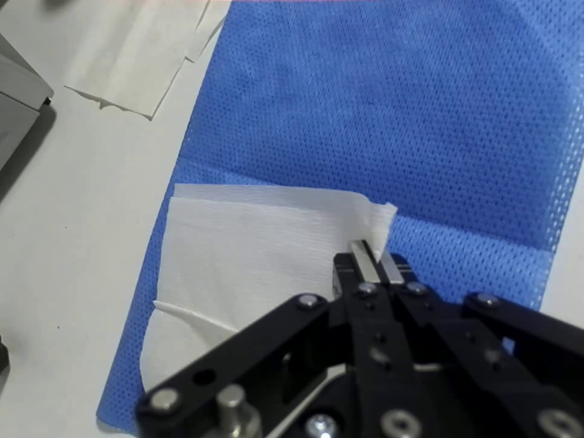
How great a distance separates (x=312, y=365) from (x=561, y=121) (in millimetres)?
197

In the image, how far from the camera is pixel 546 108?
0.747 ft

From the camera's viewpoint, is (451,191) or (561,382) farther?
(451,191)

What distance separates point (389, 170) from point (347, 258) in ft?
0.38

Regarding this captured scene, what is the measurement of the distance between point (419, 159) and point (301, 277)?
4.33 inches

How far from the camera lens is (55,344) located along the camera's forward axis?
1.132 feet

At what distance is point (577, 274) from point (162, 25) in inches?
14.59

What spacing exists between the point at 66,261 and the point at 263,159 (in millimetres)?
204

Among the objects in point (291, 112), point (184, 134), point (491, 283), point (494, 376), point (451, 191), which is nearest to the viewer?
point (494, 376)

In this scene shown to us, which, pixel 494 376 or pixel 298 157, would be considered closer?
pixel 494 376

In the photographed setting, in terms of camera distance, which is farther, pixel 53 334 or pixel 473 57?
pixel 53 334

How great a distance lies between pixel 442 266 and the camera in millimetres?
236

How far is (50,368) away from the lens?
340mm

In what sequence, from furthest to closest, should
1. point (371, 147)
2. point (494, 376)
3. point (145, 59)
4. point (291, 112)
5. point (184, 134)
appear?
point (145, 59) > point (184, 134) > point (291, 112) > point (371, 147) > point (494, 376)

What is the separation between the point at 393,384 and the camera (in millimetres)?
81

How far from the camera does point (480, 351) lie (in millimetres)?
92

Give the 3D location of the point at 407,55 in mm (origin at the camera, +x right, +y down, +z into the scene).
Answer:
(76, -108, 275)

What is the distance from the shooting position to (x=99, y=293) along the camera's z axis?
339 mm

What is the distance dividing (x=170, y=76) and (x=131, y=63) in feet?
0.19

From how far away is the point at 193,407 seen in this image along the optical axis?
0.264 feet

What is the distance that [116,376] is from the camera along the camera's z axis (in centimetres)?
30.8

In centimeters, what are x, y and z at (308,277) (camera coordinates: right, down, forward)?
(0.8, 2.8, 20.3)

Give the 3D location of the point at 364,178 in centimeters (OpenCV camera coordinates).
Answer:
(4.6, -2.6, 26.9)
